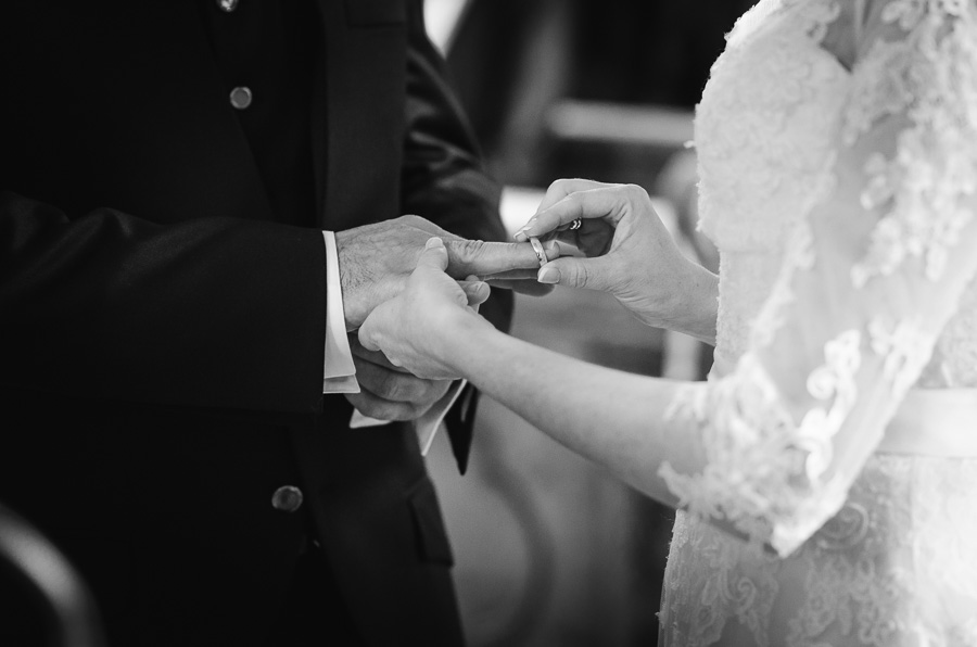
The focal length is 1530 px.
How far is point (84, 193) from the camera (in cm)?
116.5
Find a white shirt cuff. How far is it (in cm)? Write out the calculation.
Position in the image: (335, 329)
Endpoints: (329, 231), (341, 392)
Size in the image = sqrt((341 - 329)^2 + (392 - 231)^2) = 161 px
Real size: about 12.0 cm
Depth = focal length * real size / size in the image = 1530 * 12.0 / 161 = 114.0 cm
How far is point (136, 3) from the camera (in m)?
1.16
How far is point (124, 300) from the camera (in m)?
1.11
